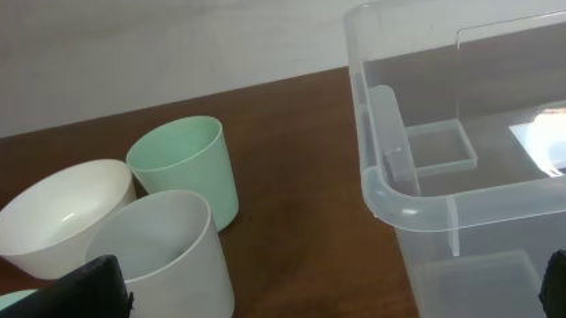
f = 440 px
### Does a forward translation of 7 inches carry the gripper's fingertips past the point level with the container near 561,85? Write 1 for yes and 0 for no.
0

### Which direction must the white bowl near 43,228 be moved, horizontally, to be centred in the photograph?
right

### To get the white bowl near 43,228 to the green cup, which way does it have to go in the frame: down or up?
up

